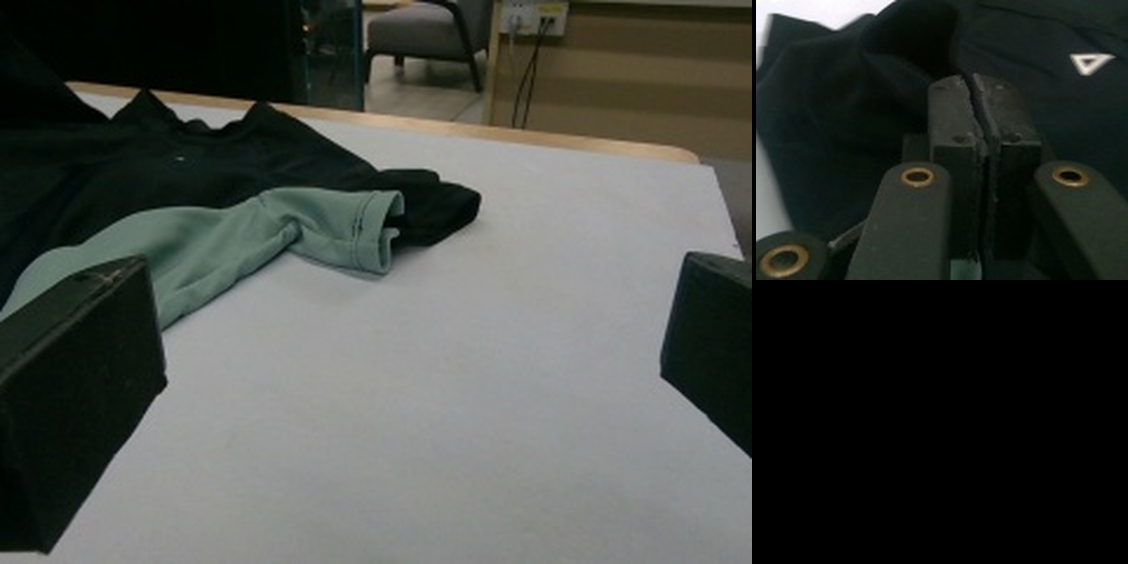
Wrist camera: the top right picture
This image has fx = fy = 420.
**Question:** Of pixel (795, 186) and the small white triangle logo seen at (1092, 62), is the latter farther from the camera?
**Answer:** yes

**Question:** distance from camera to pixel (1113, 219) in cm? Spell it out.
**Answer:** six centimetres

**Question:** From the camera, how far is pixel (992, 205) in cm? Spell it out.
**Answer:** nine centimetres

